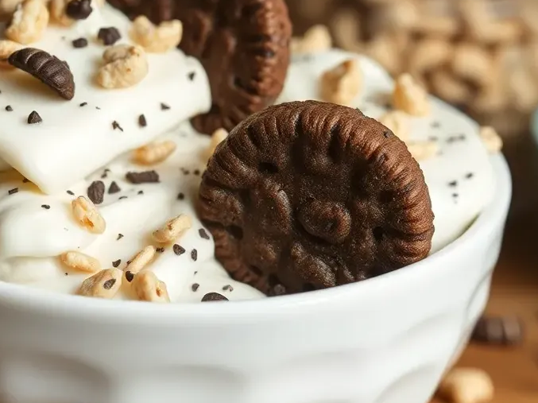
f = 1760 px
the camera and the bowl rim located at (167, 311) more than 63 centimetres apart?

no

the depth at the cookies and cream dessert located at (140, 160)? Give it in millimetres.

368 millimetres

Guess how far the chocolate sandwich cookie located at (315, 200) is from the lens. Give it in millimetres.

348 millimetres

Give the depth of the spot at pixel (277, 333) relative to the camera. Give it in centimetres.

32.7 centimetres

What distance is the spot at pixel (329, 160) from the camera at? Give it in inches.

13.5 inches

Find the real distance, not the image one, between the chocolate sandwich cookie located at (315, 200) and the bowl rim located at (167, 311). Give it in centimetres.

4.4 centimetres

